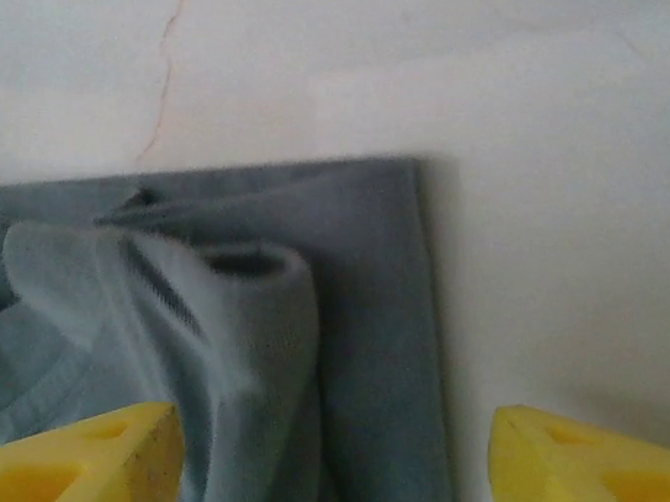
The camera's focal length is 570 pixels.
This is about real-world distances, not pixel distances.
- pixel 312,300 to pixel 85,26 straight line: 12.2cm
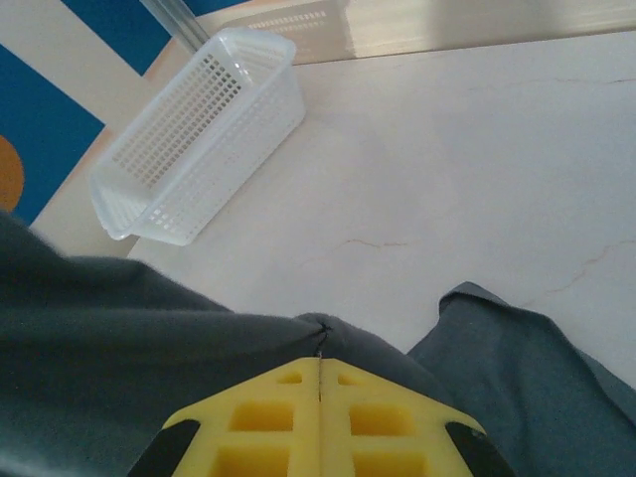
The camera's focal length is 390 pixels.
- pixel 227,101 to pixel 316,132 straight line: 24.5cm
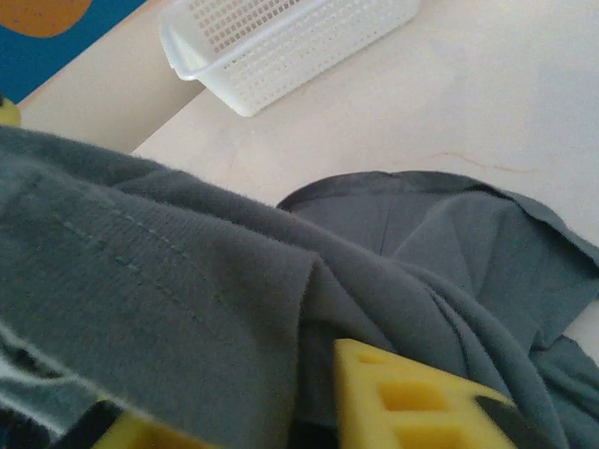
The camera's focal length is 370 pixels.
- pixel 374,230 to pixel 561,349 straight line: 15.9cm
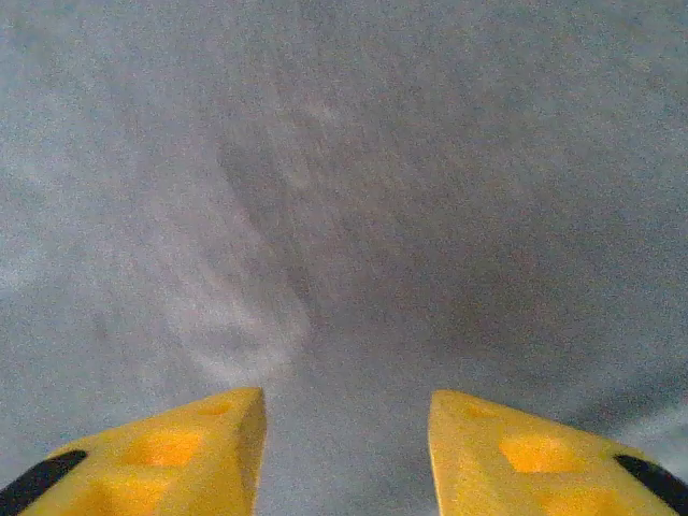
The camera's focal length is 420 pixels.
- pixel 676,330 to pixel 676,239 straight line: 2.1cm
